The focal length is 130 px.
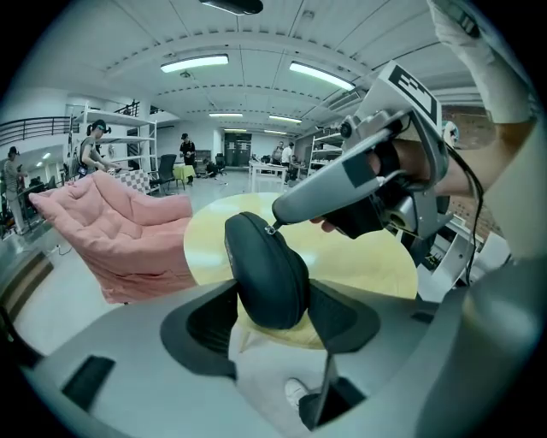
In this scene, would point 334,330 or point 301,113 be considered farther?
point 301,113

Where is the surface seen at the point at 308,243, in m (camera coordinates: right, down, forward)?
(0.079, 0.055, 0.264)

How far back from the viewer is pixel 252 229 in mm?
117

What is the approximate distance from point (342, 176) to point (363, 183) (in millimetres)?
16

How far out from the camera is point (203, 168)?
17.154 ft

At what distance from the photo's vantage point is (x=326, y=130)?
11.665ft

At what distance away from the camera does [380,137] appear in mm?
64

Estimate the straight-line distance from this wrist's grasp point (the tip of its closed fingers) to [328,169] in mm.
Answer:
96

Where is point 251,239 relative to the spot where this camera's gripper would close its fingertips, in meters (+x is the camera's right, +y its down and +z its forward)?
(-0.026, -0.034, 0.002)

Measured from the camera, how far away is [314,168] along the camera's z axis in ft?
15.838

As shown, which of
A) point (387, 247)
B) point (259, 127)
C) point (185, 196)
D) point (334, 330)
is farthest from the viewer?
point (259, 127)

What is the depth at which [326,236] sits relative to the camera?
293 mm

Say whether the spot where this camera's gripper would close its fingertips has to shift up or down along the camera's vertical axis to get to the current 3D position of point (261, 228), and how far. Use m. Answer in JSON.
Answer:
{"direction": "up", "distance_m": 0.043}

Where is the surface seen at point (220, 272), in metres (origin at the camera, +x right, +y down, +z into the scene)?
(-0.071, 0.077, 0.166)

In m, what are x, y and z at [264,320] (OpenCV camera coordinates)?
(-0.006, 0.092, 0.097)

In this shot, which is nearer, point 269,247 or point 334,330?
point 334,330

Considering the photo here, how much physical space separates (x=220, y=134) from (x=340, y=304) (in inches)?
264.29

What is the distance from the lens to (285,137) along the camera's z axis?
5225 millimetres

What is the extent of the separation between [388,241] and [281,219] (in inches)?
15.05

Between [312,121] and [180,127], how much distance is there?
5.675 meters

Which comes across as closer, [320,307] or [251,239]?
[320,307]

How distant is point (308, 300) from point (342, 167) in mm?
110

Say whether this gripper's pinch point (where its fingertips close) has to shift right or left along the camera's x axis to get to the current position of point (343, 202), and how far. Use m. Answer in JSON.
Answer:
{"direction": "right", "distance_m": 0.042}

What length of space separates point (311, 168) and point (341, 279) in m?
5.358

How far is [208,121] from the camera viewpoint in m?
4.507

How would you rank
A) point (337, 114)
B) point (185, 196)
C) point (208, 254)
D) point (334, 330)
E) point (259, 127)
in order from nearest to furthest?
1. point (334, 330)
2. point (208, 254)
3. point (185, 196)
4. point (337, 114)
5. point (259, 127)

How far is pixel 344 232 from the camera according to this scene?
0.136 meters
